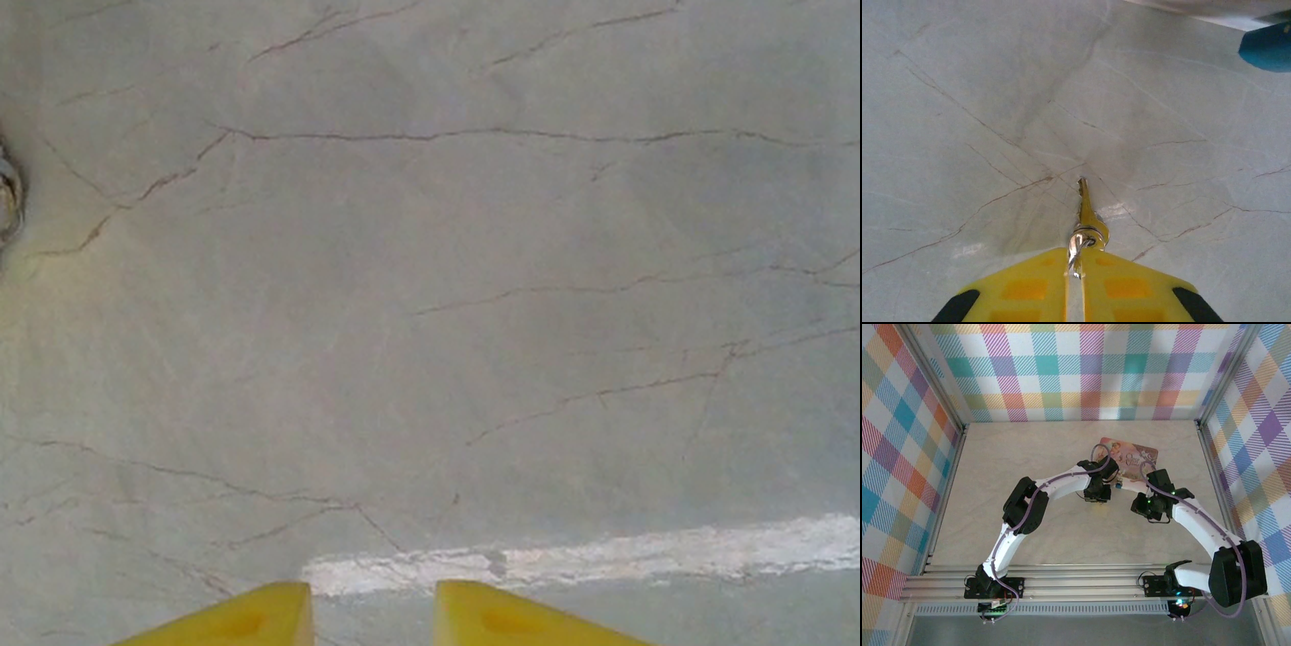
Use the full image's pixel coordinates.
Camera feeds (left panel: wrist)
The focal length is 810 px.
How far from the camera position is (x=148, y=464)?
19.6 cm

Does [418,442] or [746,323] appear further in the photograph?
[418,442]

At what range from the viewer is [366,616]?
185mm

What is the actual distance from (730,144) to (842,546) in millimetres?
74

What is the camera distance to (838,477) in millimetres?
146

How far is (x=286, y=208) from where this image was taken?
0.549 feet

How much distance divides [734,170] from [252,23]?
96 millimetres

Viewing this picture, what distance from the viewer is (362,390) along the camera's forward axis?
0.563 feet

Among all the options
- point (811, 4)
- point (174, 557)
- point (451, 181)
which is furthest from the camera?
point (174, 557)

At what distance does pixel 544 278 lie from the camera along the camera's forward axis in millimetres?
154

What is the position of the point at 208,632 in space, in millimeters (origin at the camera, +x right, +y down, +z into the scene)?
(-21, 30, 75)

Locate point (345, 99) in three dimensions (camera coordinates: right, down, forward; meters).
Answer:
(-0.017, -0.044, 0.158)

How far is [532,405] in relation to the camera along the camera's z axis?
16.0 cm

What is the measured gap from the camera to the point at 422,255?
0.160 m

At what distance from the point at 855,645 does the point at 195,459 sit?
5.56 inches

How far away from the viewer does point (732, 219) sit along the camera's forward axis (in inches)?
5.56

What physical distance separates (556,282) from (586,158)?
23 millimetres

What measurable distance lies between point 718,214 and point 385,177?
6.1cm

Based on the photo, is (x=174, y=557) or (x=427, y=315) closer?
(x=427, y=315)

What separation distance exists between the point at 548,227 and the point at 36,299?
0.130m

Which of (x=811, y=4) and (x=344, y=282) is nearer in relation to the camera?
(x=811, y=4)

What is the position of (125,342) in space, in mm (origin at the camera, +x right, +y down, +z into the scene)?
(-74, 5, 189)

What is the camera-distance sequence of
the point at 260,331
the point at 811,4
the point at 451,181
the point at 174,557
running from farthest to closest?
the point at 174,557 > the point at 260,331 > the point at 451,181 > the point at 811,4
